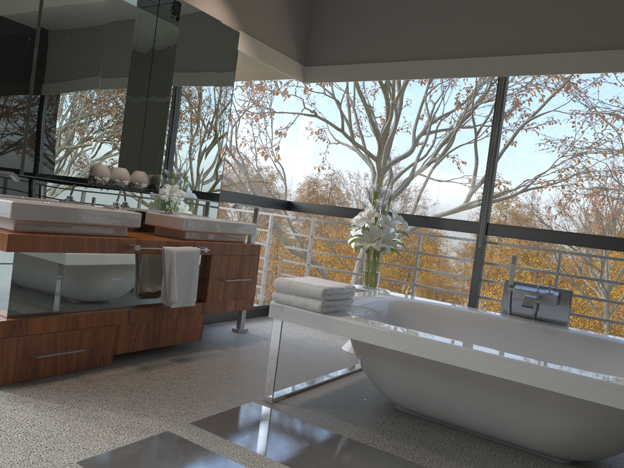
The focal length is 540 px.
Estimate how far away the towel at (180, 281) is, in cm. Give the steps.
Edges: (181, 246), (179, 307)
True size ≈ 36.2 cm
Apparent size = sqrt((181 - 179)^2 + (307 - 246)^2) = 61 px
Depth = focal length * true size / apparent size = 540 * 36.2 / 61 = 320.5 cm
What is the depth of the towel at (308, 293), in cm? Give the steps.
Edges: (273, 286), (353, 302)
True size ≈ 42.1 cm
Apparent size = sqrt((353 - 273)^2 + (302 - 286)^2) = 82 px
Depth = focal length * true size / apparent size = 540 * 42.1 / 82 = 277.2 cm
